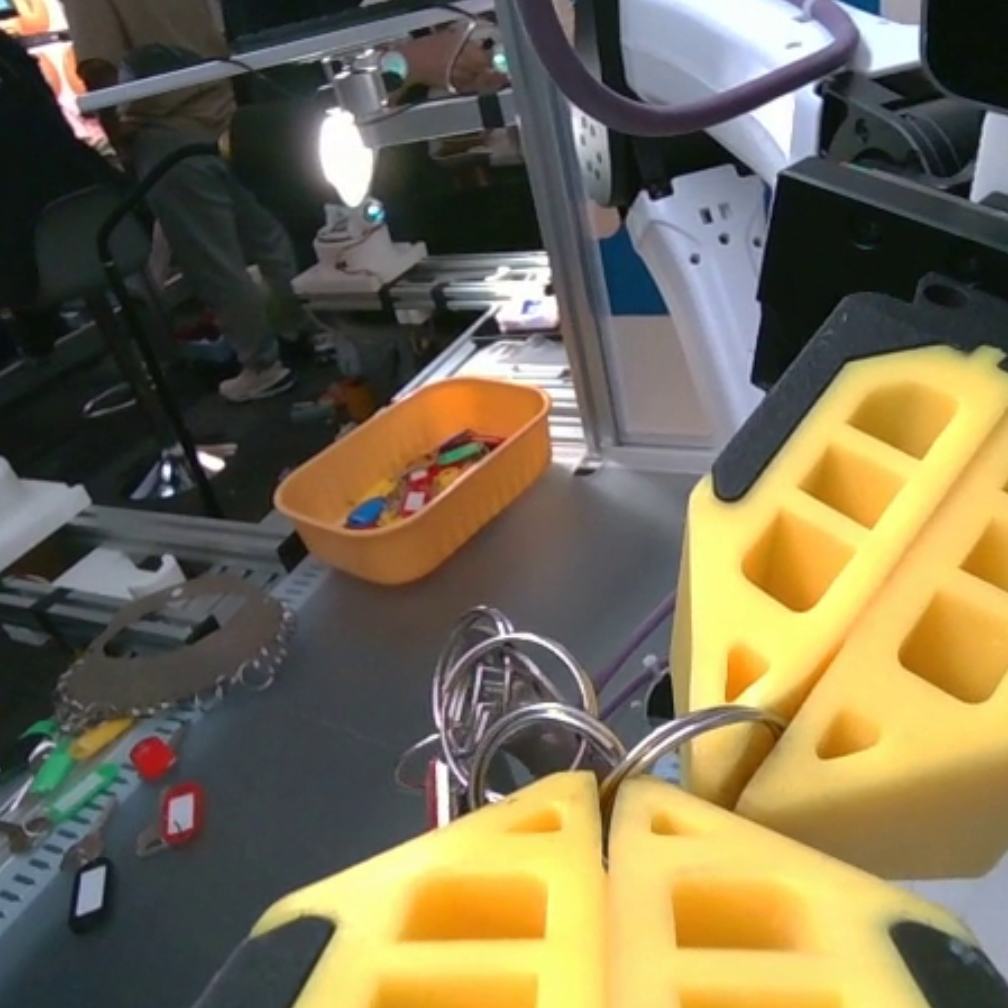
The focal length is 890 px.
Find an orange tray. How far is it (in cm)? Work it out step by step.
Position in the image: (405, 432)
Endpoints: (316, 555), (541, 391)
Size in the image = sqrt((541 - 316)^2 + (555 - 391)^2) = 278 px
Actual size: about 25.0 cm
Distance from the camera = focal length * actual size / size in the image = 890 * 25.0 / 278 = 80.0 cm
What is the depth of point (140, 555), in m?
0.823
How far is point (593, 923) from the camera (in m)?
0.063
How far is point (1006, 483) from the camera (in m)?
0.099
